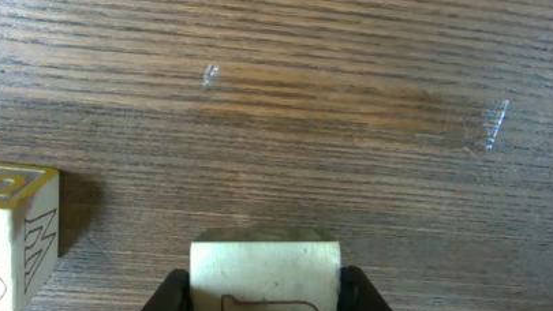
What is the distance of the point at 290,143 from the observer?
13.1 centimetres

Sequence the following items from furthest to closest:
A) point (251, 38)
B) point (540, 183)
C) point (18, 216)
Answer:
point (540, 183) → point (251, 38) → point (18, 216)

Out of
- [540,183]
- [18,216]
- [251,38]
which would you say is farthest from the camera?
[540,183]

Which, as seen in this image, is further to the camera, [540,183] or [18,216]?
[540,183]

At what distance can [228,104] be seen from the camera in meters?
0.13

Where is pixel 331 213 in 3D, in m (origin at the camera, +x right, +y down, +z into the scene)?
(0.017, 0.018, 0.139)

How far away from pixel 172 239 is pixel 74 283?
0.03 metres

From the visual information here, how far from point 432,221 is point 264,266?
0.255ft

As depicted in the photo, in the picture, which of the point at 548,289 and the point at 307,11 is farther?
the point at 548,289

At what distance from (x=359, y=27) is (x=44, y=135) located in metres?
0.09

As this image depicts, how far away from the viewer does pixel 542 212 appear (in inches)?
5.76

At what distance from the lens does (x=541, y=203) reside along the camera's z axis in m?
0.14

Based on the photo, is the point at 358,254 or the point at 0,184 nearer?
the point at 0,184

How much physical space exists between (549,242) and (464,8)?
0.08m

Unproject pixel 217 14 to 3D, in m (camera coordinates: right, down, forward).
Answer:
(-0.016, -0.039, 0.119)

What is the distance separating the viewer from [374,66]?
0.417ft

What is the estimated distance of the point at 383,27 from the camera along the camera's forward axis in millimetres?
124

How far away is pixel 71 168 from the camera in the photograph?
5.01 inches

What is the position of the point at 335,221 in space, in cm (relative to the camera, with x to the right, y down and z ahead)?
(1.8, 2.1, 14.0)

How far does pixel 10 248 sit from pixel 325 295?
0.07 m

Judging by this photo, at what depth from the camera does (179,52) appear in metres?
0.12

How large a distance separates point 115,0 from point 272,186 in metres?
0.07

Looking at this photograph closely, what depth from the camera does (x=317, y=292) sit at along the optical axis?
0.09 m
